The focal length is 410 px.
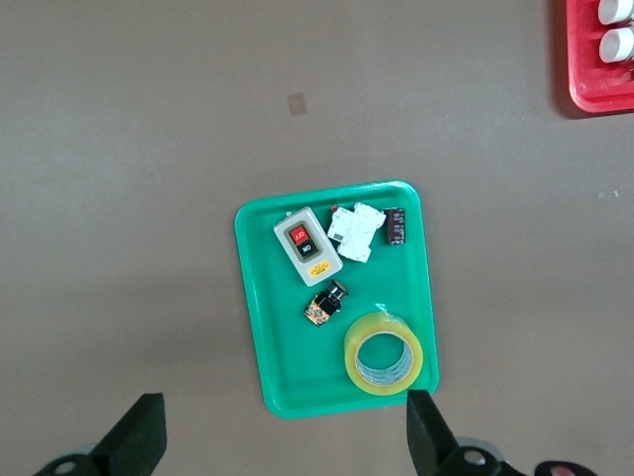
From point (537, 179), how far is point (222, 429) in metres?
0.618

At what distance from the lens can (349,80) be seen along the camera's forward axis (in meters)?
0.583

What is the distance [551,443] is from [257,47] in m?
0.760

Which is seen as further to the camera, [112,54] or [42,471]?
[112,54]

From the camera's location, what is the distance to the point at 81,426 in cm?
63.9

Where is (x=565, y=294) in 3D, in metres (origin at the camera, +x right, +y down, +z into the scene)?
(0.382, 0.087, 0.625)

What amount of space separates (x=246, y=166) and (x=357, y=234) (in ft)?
0.616

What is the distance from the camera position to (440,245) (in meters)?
0.614

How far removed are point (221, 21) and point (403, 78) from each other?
10.51 inches

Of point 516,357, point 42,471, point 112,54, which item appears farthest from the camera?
point 516,357

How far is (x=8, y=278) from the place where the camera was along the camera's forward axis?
610mm

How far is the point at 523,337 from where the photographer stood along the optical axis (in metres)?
0.632

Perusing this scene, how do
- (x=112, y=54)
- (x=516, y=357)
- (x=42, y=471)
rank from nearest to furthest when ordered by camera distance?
(x=42, y=471)
(x=112, y=54)
(x=516, y=357)

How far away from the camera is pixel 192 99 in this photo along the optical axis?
583 mm

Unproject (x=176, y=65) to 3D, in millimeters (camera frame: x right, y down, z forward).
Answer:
(-198, -244, 578)

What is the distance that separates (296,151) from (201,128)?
14.0 centimetres

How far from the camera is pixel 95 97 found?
58.2 centimetres

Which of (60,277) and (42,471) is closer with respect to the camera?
(42,471)

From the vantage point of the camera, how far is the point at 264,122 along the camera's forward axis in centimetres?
58.8

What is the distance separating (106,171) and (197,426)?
416mm

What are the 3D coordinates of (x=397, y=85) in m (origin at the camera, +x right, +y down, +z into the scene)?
(0.115, -0.217, 0.585)

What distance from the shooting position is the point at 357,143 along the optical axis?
0.594m

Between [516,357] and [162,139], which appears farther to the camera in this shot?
[516,357]
